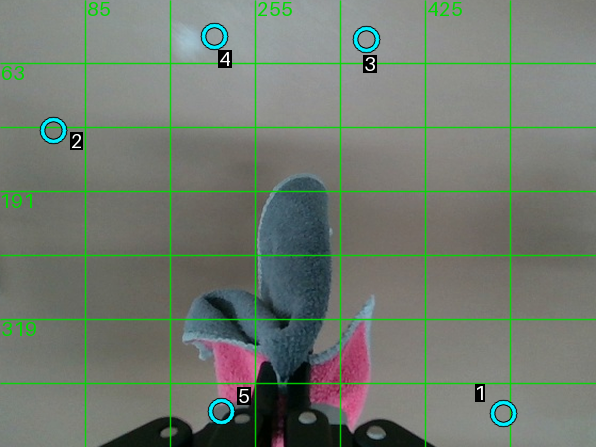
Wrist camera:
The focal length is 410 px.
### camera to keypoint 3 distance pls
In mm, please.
Keypoint 3 sits about 428 mm away.

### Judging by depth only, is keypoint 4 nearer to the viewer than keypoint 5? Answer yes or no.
No.

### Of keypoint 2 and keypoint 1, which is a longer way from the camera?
It would be keypoint 1.

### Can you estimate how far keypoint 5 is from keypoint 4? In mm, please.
379 mm or so.

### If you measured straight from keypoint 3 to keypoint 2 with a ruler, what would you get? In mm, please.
That's roughly 335 mm.

